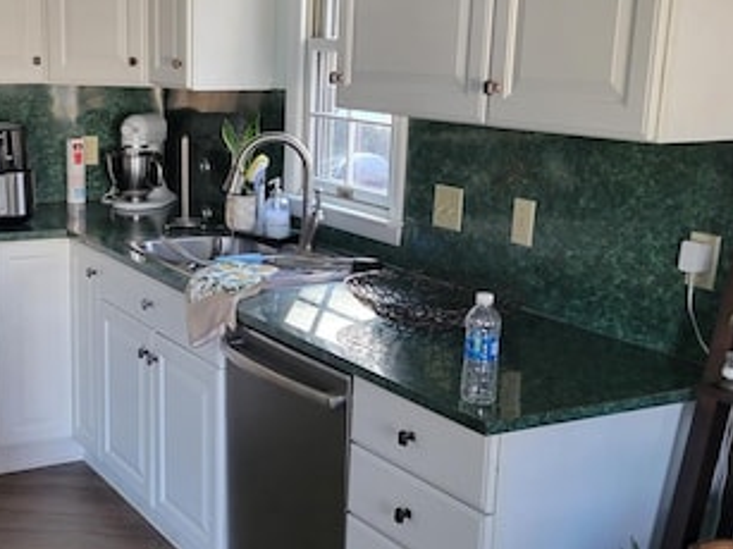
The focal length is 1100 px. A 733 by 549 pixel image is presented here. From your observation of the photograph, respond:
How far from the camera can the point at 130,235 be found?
12.1 feet

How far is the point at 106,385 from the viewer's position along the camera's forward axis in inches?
146

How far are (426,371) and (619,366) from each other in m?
0.42

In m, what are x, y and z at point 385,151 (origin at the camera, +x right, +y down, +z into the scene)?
(0.05, -0.37, 3.37)

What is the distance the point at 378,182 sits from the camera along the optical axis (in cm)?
342

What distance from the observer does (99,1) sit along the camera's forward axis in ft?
12.8

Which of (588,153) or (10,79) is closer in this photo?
(588,153)

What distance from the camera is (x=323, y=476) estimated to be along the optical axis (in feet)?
8.32

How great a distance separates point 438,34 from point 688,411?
994 millimetres

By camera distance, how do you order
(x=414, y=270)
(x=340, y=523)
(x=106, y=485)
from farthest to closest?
(x=106, y=485) → (x=414, y=270) → (x=340, y=523)

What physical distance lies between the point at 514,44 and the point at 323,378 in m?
0.83

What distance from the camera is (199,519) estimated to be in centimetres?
314

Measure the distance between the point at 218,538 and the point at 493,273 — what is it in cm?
105

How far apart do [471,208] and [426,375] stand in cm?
83

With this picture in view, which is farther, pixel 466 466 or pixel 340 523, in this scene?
pixel 340 523

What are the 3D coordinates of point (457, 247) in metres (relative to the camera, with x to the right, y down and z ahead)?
(0.24, -0.07, 3.07)

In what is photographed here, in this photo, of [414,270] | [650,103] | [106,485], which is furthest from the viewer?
[106,485]

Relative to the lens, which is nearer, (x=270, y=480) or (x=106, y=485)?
(x=270, y=480)

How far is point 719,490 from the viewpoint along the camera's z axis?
2325mm

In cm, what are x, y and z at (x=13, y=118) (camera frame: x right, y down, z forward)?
(-139, -62, 421)

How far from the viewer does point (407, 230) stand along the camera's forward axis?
10.6 ft

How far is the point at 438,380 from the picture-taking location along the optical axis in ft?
7.43

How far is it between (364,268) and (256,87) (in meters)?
0.89
